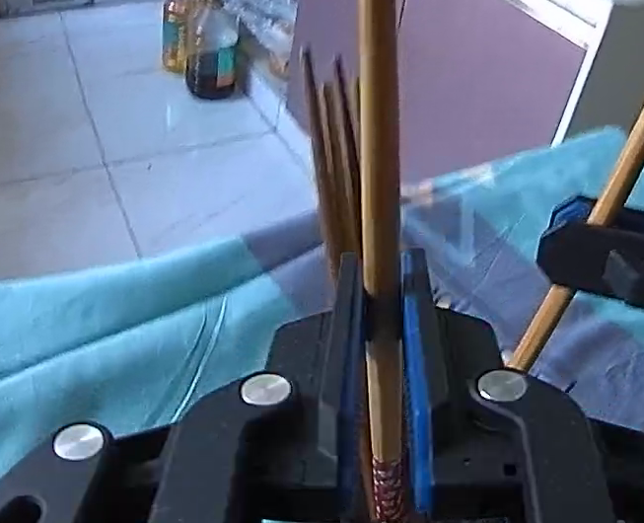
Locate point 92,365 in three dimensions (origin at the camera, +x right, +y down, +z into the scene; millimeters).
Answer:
(-125, 62, 317)

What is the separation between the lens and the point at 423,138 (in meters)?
1.100

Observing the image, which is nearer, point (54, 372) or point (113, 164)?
point (54, 372)

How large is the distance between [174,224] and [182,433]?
1391 mm

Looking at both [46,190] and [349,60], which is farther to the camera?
[46,190]

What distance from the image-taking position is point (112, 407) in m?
0.307

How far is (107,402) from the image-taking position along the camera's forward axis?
0.307m

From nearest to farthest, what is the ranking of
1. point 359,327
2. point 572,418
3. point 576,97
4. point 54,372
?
point 572,418
point 359,327
point 54,372
point 576,97

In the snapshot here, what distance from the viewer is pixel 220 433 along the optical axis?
0.079 m

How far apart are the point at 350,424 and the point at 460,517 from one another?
0.067ft

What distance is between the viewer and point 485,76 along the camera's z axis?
2.937ft

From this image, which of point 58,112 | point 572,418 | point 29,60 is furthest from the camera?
point 29,60

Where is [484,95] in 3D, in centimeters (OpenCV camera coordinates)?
(25.8, -25.9, 91.4)

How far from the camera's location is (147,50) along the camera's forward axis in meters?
1.959

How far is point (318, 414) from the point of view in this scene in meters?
0.086

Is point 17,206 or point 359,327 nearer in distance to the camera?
point 359,327

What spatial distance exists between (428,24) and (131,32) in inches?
56.60

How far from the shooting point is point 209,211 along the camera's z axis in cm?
147.5

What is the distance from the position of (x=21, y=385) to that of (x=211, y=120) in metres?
1.531

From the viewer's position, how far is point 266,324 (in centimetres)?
36.2

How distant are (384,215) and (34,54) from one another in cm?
210.9

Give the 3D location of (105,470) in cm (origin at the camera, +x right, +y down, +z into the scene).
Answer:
(-2.8, 2.8, 7.3)

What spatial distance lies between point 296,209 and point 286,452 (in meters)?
1.454
